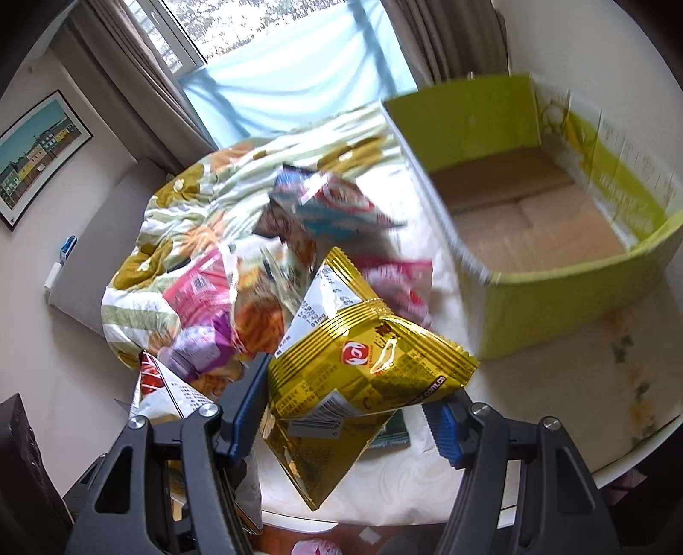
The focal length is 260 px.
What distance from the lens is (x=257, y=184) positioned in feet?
3.037

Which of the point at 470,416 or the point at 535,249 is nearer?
the point at 470,416

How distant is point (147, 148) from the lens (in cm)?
110.0

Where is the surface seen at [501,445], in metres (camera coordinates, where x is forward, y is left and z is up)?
(0.056, -0.046, -0.045)

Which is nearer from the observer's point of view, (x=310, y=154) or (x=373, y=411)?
(x=373, y=411)

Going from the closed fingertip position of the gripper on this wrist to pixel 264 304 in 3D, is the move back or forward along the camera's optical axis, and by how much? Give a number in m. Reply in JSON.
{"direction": "forward", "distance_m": 0.093}

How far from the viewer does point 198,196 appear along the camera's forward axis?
1.056 m

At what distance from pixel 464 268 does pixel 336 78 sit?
1.545 meters

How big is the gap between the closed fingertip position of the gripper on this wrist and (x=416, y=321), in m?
0.090

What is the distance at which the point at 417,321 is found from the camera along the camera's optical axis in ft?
0.647

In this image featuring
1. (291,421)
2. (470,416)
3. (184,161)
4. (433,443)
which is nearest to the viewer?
(470,416)

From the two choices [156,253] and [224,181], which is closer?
[156,253]

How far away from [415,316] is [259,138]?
135.7 centimetres

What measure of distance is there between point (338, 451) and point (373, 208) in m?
0.218

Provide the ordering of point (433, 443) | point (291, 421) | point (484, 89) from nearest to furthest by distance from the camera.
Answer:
point (291, 421), point (433, 443), point (484, 89)

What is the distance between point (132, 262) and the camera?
860 mm

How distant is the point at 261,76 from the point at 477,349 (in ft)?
5.393

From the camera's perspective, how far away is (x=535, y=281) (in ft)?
0.307

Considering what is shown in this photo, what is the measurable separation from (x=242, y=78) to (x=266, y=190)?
0.908 m

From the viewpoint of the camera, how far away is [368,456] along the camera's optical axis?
190 mm

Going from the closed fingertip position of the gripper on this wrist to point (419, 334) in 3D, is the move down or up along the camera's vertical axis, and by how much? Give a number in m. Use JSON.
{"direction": "up", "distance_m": 0.020}

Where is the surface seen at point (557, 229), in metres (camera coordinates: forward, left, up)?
(0.216, -0.244, 0.071)

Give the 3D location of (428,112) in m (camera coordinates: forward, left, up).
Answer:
(0.276, -0.115, 0.239)

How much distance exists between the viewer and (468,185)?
299mm

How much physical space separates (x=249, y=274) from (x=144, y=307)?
0.793m

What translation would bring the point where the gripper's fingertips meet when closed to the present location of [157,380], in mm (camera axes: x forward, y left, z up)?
(12, 131, -26)

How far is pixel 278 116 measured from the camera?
1.285 meters
